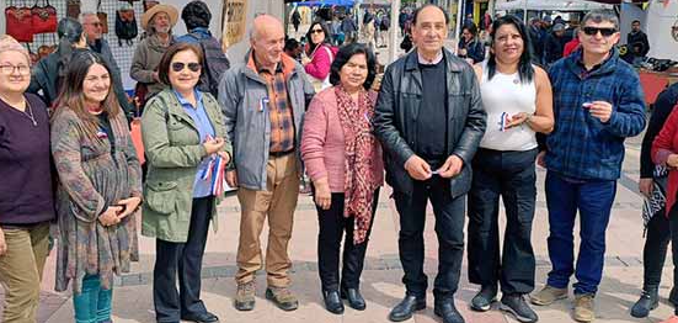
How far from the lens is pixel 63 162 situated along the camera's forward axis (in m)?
3.02

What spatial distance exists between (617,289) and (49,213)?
346cm

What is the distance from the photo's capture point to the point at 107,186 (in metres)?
3.21

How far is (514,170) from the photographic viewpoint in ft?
12.6

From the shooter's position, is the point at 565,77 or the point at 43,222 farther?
the point at 565,77

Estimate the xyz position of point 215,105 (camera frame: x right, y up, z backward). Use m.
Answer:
(-0.64, 0.29, -3.77)

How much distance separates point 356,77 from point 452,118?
55 cm

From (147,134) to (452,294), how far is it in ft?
6.13

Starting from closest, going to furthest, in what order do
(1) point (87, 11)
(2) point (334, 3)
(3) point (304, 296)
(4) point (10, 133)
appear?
(4) point (10, 133) → (3) point (304, 296) → (1) point (87, 11) → (2) point (334, 3)

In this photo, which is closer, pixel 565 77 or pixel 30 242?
pixel 30 242

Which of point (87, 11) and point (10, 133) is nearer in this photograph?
point (10, 133)

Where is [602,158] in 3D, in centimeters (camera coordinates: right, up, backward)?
(140, 2, -388)

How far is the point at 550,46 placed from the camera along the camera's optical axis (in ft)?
57.2

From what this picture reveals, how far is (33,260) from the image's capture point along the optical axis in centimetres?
310

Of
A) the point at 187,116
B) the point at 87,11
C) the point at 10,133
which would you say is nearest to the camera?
the point at 10,133

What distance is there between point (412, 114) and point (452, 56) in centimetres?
36

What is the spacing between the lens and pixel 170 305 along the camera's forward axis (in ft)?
12.6

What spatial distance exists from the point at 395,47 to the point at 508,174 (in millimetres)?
2534

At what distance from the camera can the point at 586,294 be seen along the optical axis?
417cm

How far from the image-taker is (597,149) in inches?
152

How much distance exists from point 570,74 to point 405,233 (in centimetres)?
125

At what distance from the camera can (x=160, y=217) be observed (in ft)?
11.8

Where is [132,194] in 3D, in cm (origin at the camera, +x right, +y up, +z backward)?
(-97, -15, -336)
